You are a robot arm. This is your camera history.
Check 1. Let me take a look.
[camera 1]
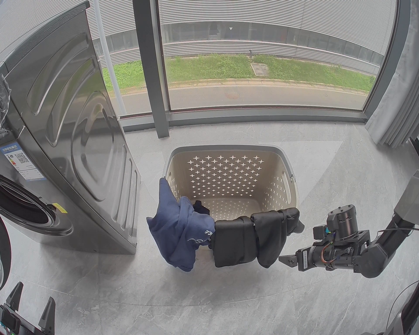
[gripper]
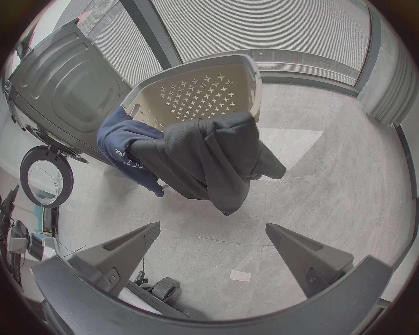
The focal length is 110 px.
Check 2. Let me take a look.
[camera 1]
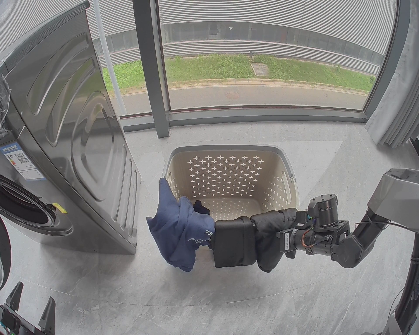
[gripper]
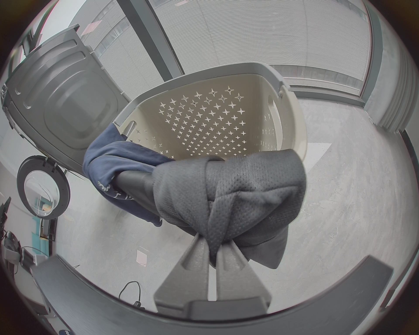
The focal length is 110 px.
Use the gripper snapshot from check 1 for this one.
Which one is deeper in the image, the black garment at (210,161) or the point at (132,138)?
The point at (132,138).
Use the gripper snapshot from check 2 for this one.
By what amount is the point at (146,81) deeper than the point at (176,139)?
22.1 centimetres.
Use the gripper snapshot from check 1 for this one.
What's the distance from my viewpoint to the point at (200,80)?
28.5 centimetres.
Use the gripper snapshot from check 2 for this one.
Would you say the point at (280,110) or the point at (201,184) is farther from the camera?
The point at (280,110).
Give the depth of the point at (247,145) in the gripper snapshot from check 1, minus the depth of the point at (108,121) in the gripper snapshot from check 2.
-22.1 centimetres.
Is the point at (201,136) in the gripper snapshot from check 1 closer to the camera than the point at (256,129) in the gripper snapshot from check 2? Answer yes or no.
Yes.
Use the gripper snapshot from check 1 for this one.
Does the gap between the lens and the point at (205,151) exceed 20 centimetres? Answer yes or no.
No.
